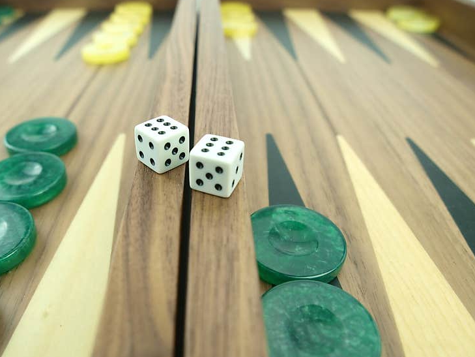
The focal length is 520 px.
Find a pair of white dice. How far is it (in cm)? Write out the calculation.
Position in the image: (202, 156)
Edges: (133, 132), (240, 175)
Span in the image = √((240 − 133)² + (175 − 132)²) = 115 px
Actual span ≈ 3.7 cm
Distance from the camera = focal length × actual span / span in the image = 520 × 3.7 / 115 = 16.7 cm
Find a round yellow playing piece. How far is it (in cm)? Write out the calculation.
Position in the image: (105, 53)
Edges: (81, 55), (129, 52)
Span in the image = √((129 − 81)² + (55 − 52)²) = 48 px
Actual span ≈ 3.0 cm
Distance from the camera = focal length × actual span / span in the image = 520 × 3.0 / 48 = 32.5 cm
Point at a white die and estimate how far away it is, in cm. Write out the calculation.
Position in the image: (216, 165)
Edges: (205, 192), (227, 138)
Span in the image = √((227 − 205)² + (192 − 138)²) = 58 px
Actual span ≈ 1.8 cm
Distance from the camera = focal length × actual span / span in the image = 520 × 1.8 / 58 = 16.1 cm
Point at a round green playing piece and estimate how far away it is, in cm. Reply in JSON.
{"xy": [318, 339], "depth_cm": 14.4}
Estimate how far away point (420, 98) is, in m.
0.289
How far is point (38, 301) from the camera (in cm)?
16.5
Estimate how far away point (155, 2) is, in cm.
43.3
